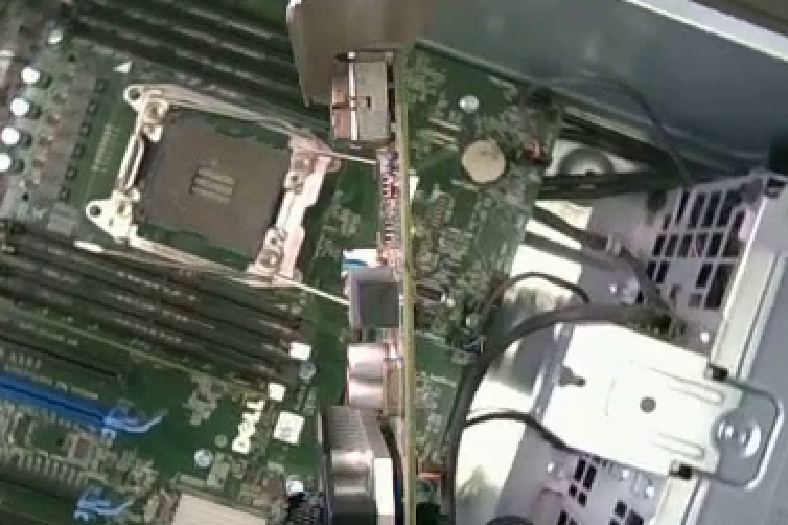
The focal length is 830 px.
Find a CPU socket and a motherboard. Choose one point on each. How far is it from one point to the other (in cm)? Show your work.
CPU socket: at (210, 195), depth ~ 37.6 cm
Motherboard: at (97, 216), depth ~ 37.5 cm
Gap in the image plane ~ 5.2 cm
Depth gap = 37.6 - 37.5 = 0.1 cm
Total distance = sqrt(gap in the image plane**2 + depth gap**2) = sqrt(5.2**2 + 0.1**2) = 5.2 cm
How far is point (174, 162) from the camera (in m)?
0.374
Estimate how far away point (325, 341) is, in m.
0.380
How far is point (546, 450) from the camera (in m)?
0.403
